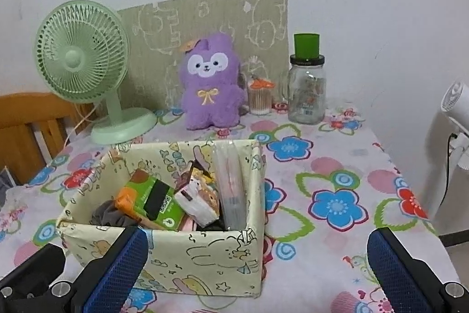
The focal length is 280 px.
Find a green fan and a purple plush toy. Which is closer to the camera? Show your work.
Green fan: pixel (82, 45), depth: about 42.0 cm
Purple plush toy: pixel (212, 99), depth: about 57.1 cm
Comparison: 42.0 < 57.1
Closer to the camera: green fan
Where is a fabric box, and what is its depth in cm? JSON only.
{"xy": [219, 264], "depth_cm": 22.2}
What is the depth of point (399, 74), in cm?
66.9
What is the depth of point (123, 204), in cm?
26.4
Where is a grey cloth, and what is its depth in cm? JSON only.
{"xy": [105, 214], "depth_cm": 26.4}
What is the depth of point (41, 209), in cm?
37.3
